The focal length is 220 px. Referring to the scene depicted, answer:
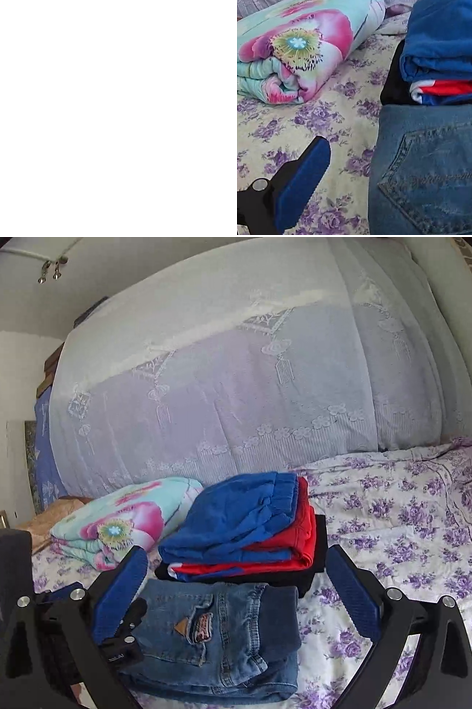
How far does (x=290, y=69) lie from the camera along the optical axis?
12.83 inches

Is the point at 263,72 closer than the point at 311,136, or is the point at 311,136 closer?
the point at 311,136

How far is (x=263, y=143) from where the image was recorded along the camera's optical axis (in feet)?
0.95

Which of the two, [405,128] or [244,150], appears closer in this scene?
[405,128]

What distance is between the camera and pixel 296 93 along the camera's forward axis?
1.177 ft

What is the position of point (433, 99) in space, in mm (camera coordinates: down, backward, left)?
(-20, -249, -93)

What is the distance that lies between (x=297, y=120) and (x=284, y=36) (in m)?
0.14

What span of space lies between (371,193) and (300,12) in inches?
16.80

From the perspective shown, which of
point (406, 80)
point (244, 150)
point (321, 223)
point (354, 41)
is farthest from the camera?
point (354, 41)

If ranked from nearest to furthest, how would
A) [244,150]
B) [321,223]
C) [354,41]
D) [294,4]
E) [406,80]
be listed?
1. [321,223]
2. [406,80]
3. [244,150]
4. [354,41]
5. [294,4]

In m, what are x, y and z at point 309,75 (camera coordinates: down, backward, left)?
(-0.062, -0.338, 0.072)

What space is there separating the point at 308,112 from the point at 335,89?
0.243ft

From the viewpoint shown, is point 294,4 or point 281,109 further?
point 294,4

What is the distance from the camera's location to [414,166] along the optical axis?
17.8 cm

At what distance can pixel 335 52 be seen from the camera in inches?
15.26

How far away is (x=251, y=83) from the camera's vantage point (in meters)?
0.38

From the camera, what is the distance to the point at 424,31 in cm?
26.2

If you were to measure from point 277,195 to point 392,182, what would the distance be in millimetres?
113

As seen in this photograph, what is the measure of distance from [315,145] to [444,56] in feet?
0.57

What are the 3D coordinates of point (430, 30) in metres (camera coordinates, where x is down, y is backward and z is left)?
(-0.111, -0.255, -0.095)

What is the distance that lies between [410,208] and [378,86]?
0.871 feet

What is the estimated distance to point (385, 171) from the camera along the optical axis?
18.3 centimetres

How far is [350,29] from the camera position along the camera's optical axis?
43.4 centimetres
